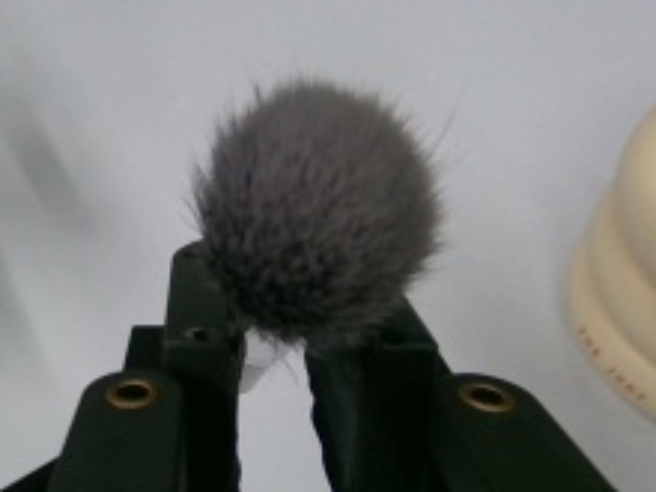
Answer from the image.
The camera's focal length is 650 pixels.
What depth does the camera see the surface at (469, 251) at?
Its depth is about 11.9 in.
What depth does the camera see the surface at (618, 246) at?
Its depth is about 8.8 in.
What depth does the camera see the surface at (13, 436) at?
Its depth is about 10.6 in.
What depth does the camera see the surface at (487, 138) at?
Its depth is about 13.2 in.
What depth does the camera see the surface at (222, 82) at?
Its depth is about 14.7 in.
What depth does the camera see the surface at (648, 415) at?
Its depth is about 10.3 in.
